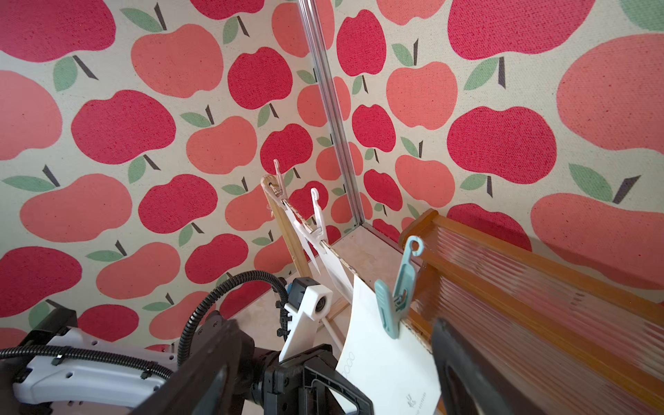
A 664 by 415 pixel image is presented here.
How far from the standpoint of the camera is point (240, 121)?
2.178 feet

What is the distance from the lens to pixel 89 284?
1.961 ft

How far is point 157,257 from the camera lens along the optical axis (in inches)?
26.01

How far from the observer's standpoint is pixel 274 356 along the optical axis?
285mm

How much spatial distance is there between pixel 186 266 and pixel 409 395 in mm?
730

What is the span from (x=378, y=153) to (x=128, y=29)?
2.152 ft

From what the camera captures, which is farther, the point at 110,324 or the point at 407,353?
the point at 110,324

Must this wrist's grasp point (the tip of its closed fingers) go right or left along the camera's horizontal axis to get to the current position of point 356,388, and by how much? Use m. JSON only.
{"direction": "right", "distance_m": 0.022}

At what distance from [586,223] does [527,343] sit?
0.678ft

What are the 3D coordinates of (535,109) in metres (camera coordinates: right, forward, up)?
(0.321, 0.369, 0.134)

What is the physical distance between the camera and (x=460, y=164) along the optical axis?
0.518 m

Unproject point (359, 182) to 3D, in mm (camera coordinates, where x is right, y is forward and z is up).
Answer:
(100, 901, 65)

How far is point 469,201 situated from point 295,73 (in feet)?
1.918

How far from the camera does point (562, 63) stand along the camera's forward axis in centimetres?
32.2

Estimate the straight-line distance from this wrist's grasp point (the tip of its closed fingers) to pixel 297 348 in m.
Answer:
0.217

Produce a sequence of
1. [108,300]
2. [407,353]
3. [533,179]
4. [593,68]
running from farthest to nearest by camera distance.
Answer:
[108,300] > [533,179] > [593,68] > [407,353]

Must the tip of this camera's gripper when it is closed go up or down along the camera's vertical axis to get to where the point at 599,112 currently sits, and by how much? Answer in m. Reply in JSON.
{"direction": "up", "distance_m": 0.161}

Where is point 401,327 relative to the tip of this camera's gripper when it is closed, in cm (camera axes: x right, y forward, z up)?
(5.1, 8.3, -4.0)

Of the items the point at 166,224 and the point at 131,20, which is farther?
the point at 166,224

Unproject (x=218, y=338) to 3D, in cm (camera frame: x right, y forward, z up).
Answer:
(-4.1, 8.2, -4.6)

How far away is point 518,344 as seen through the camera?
1.266 ft

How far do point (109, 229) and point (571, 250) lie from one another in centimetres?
100.2

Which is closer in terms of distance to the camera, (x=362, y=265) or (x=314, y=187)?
(x=362, y=265)

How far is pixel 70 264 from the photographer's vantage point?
566 millimetres

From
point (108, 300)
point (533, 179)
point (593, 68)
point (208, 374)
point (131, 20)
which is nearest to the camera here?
point (208, 374)

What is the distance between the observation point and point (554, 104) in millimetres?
348

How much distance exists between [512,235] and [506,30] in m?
0.359
